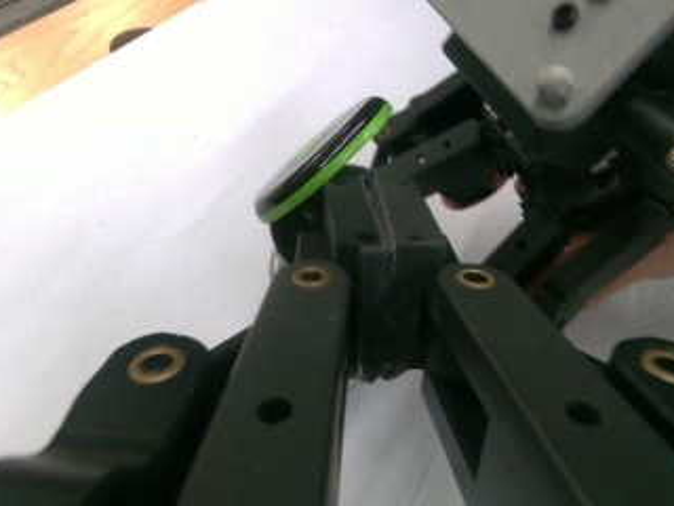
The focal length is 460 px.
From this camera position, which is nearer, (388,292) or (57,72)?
(388,292)

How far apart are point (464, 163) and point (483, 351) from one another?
0.343 feet

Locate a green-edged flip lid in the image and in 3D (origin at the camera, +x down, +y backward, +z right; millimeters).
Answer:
(327, 159), at (-25, -123, -3)

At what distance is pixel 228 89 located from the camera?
0.300 meters

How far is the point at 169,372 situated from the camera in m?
0.063

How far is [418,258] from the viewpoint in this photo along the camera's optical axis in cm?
8.7

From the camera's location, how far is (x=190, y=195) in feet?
0.816

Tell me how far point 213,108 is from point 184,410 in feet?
0.865

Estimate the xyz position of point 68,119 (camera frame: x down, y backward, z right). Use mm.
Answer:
(-80, -270, -161)

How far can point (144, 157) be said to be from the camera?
260mm

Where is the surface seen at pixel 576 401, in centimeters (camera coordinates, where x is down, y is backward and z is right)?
(1.8, -5.5, 2.9)

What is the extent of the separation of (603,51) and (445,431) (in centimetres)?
7.4

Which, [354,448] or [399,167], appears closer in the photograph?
[399,167]

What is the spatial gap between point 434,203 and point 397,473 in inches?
5.78

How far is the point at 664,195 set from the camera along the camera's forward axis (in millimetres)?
113

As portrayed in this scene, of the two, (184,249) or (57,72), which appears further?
(57,72)

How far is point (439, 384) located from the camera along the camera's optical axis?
0.087m

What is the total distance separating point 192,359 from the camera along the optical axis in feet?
0.213
